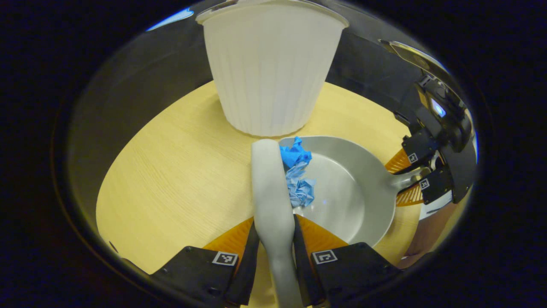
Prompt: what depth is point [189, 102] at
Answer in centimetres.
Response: Maybe 33.2 centimetres.

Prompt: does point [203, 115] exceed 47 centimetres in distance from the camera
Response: no

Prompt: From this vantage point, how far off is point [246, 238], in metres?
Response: Its depth is about 0.095 metres.

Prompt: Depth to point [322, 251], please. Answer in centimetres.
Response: Roughly 6.5 centimetres.

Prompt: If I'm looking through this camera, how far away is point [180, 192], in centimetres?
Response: It's 19.1 centimetres away.

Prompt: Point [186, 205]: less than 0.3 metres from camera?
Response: yes

